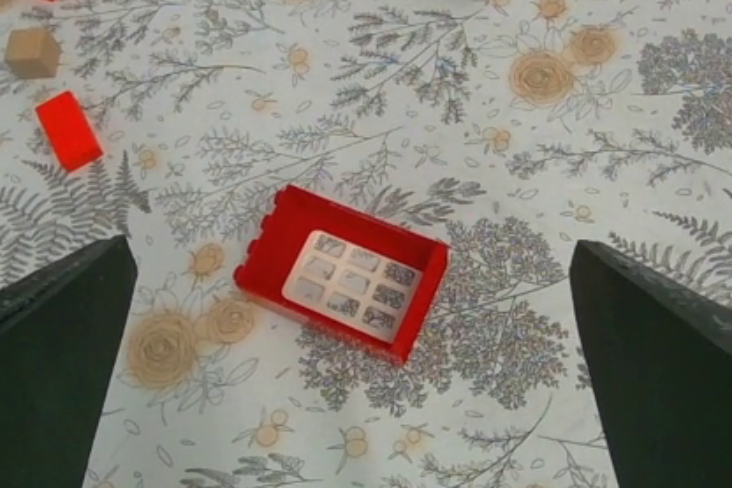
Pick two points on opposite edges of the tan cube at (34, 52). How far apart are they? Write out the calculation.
Real size ≈ 3.5 cm
Edge pixels: (4, 52), (60, 52)
Size in pixels = 60 - 4 = 56 px
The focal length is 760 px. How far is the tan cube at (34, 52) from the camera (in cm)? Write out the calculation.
Distance from the camera = focal length × real size / size in pixels = 760 × 3.5 / 56 = 47.5 cm
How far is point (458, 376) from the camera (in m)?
0.402
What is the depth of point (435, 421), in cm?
39.3
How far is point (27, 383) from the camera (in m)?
0.104
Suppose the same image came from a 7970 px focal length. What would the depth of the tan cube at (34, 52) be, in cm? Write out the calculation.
Distance from the camera = focal length × real size / size in pixels = 7970 × 3.5 / 56 = 498.1 cm
